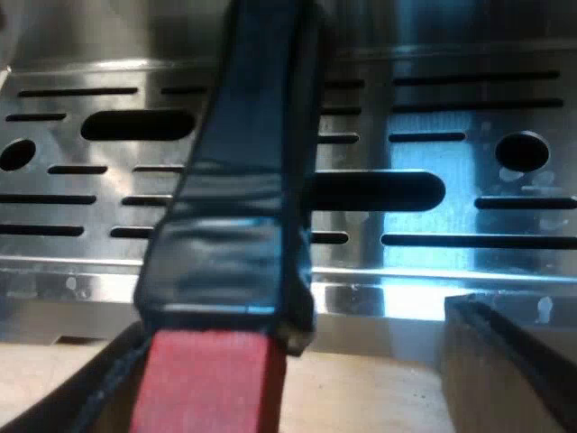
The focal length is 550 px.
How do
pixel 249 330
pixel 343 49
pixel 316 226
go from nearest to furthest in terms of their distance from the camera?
pixel 249 330, pixel 316 226, pixel 343 49

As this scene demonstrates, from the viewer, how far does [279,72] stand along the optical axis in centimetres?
11.8

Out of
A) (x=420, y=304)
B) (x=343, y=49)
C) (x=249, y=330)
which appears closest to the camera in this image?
(x=249, y=330)

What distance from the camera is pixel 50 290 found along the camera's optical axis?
0.722 feet

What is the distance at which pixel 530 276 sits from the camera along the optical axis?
0.185 m

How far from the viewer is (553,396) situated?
0.075 meters

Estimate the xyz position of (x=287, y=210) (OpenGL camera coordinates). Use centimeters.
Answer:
(-0.2, 0.3, -10.0)

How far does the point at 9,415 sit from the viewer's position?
25.4 cm

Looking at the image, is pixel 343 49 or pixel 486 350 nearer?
pixel 486 350

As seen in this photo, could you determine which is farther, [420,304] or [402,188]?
[402,188]

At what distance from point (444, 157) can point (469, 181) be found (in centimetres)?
1.5

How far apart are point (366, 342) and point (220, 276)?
12.3 cm

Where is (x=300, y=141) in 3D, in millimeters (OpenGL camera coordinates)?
(1, 17, -111)

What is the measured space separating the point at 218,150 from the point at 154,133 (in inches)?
6.56

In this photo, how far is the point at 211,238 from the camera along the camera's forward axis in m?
0.098

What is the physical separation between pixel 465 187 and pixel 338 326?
2.79 inches

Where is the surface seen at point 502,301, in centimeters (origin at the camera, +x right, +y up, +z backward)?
(6.8, -2.5, -18.4)

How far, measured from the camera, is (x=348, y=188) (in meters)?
0.222

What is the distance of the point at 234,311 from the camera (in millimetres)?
90

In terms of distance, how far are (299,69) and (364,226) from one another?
0.096 metres

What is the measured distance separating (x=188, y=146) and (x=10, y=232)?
8.5 cm

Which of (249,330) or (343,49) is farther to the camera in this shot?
(343,49)

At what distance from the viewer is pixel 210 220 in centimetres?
10.0
